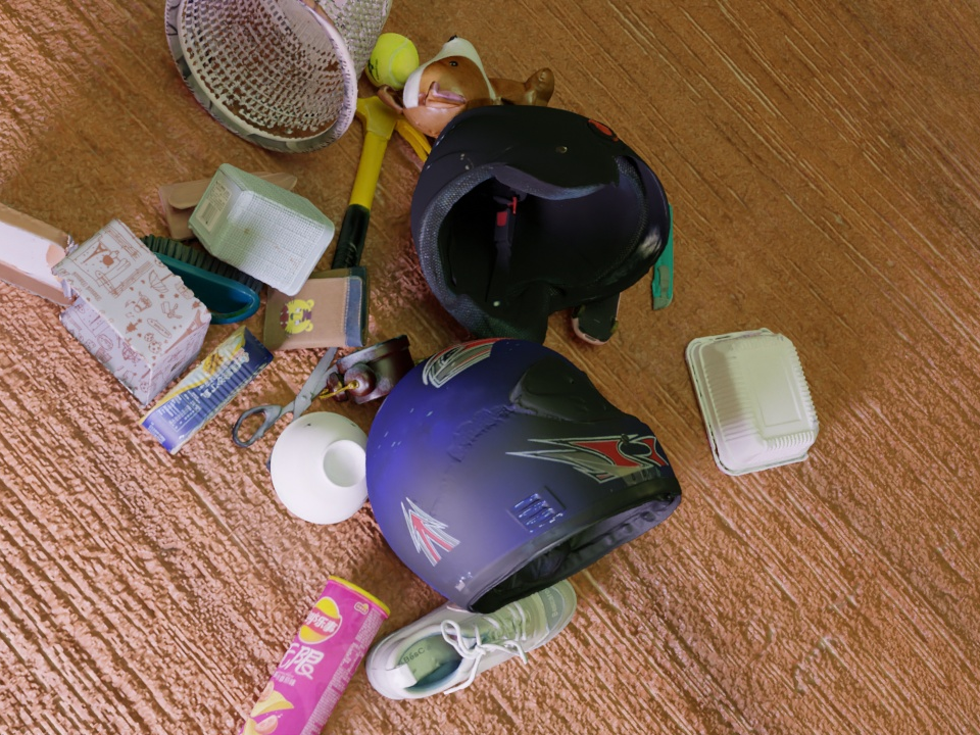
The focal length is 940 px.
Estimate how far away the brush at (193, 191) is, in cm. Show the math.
Opposite edges: (161, 206), (296, 184)
Physical span across the view: about 14.7 cm
Span in pixels = sqrt((296 - 161)^2 + (206 - 184)^2) = 137 px
Depth = focal length * physical span / span in pixels = 940 * 14.7 / 137 = 100.9 cm
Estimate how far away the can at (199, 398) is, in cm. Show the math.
Opposite edges: (155, 437), (258, 340)
Physical span across the view: about 14.5 cm
Span in pixels = sqrt((258 - 155)^2 + (437 - 340)^2) = 141 px
Depth = focal length * physical span / span in pixels = 940 * 14.5 / 141 = 96.7 cm
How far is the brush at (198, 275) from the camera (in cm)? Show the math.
Opposite edges: (141, 239), (260, 303)
Physical span across the view: about 14.0 cm
Span in pixels = sqrt((260 - 141)^2 + (303 - 239)^2) = 135 px
Depth = focal length * physical span / span in pixels = 940 * 14.0 / 135 = 97.5 cm
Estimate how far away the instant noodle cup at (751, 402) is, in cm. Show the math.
Opposite edges: (735, 332), (773, 468)
Physical span across the view: about 17.1 cm
Span in pixels = sqrt((773 - 735)^2 + (468 - 332)^2) = 141 px
Depth = focal length * physical span / span in pixels = 940 * 17.1 / 141 = 114.0 cm
